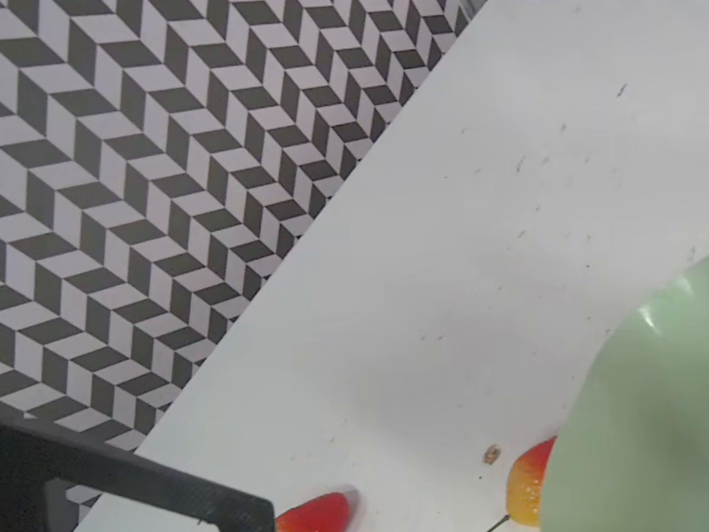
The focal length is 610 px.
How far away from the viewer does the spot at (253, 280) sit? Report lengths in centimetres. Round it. 65 cm
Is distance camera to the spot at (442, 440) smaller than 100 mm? no
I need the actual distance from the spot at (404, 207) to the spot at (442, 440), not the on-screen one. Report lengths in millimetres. 222 mm
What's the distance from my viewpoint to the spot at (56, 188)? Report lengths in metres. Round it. 0.56 m
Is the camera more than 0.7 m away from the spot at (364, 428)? no
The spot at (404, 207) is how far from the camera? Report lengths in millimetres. 510 mm
